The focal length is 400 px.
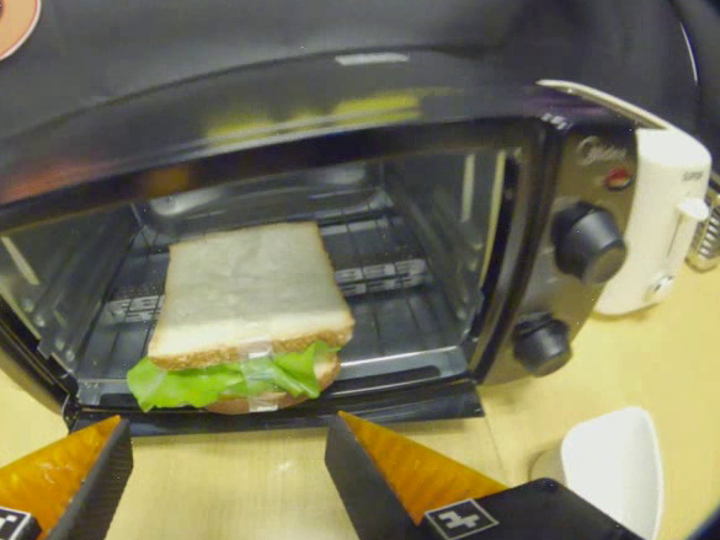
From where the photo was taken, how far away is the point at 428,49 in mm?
487

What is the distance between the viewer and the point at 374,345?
0.825 ft

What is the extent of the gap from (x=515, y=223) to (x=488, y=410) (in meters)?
0.150

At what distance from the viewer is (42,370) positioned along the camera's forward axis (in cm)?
17.6

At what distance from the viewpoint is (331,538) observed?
172 millimetres

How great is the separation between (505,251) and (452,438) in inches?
5.37

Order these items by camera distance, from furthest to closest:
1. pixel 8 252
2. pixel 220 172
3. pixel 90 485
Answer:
pixel 8 252 → pixel 220 172 → pixel 90 485

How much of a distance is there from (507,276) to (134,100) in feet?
1.763

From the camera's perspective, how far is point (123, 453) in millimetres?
110

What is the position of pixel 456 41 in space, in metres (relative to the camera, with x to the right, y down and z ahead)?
(0.179, -0.365, 0.480)

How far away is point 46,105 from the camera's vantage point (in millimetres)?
392

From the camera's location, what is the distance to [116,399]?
0.211m

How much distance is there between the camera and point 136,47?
399 millimetres

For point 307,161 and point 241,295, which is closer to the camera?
point 307,161

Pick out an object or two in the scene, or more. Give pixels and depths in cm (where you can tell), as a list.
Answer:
- sandwich (246, 320): 21.0 cm
- wire metal rack (393, 277)
- table (662, 363)
- electric oven (281, 128): 14.1 cm

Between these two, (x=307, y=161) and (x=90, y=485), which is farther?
(x=307, y=161)

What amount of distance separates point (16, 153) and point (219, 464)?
0.591m

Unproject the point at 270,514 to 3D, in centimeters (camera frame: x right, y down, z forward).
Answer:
(-3.6, 15.9, 18.3)
